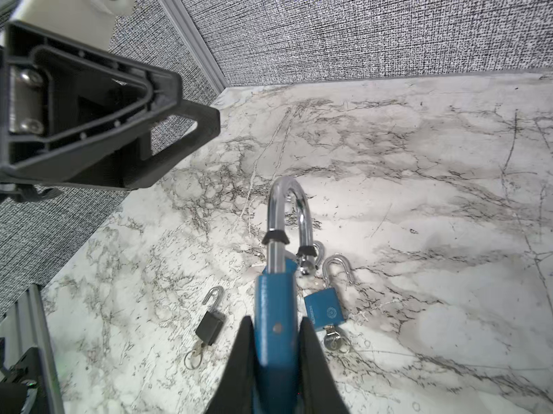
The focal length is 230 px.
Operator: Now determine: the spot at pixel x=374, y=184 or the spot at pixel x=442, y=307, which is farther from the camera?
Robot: the spot at pixel x=374, y=184
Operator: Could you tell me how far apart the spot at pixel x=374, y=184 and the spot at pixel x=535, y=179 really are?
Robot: 163mm
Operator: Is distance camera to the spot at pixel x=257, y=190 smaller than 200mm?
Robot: no
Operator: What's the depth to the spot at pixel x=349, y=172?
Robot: 354mm
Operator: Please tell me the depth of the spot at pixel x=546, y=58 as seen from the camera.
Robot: 318mm
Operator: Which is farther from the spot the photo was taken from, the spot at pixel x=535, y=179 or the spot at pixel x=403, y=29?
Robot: the spot at pixel x=403, y=29
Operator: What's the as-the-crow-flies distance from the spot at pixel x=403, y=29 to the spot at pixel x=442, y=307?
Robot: 430mm
